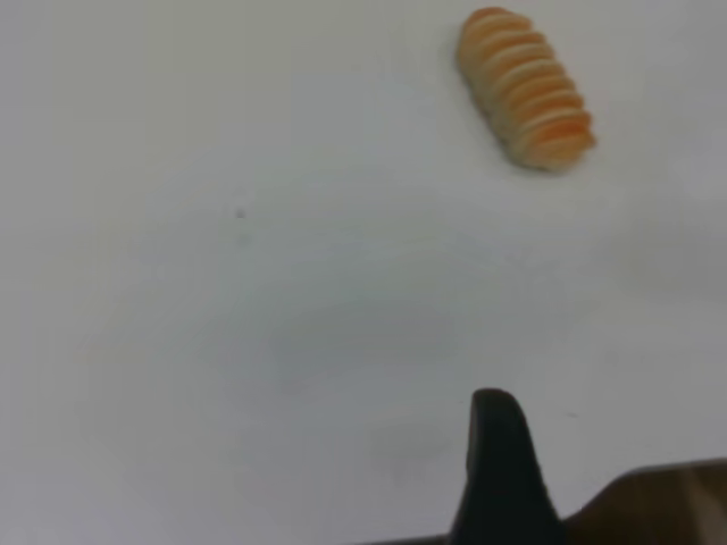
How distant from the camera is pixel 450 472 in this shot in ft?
0.319

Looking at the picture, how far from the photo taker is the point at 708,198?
1.598 ft

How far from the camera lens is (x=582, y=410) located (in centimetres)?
42.1

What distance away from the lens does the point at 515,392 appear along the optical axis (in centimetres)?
42.7

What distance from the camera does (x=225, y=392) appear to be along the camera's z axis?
0.431 metres

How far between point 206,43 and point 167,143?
102mm

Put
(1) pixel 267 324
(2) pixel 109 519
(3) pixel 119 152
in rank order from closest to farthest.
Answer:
1. (2) pixel 109 519
2. (1) pixel 267 324
3. (3) pixel 119 152

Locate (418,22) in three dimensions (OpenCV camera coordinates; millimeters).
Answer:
(38, -211, 570)

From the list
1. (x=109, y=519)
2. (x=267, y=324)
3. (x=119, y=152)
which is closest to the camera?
(x=109, y=519)

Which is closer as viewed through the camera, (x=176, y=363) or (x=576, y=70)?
(x=176, y=363)

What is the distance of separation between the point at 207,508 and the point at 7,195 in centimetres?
27.2

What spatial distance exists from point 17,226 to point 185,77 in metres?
0.168

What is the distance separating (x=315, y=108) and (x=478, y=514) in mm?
474

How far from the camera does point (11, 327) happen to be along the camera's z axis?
455 mm

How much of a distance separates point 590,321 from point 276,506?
0.225 metres

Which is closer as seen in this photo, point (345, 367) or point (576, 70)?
point (345, 367)

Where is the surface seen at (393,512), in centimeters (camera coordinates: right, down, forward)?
(1.3, 13.2, 39.7)

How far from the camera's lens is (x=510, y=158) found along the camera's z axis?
0.506 metres

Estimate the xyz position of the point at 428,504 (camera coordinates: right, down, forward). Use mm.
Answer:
(7, 29, 90)

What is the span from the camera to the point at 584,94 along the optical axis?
53.2 cm

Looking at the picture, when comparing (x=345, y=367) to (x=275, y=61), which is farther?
(x=275, y=61)

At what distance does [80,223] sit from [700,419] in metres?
0.423

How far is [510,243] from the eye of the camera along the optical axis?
474mm
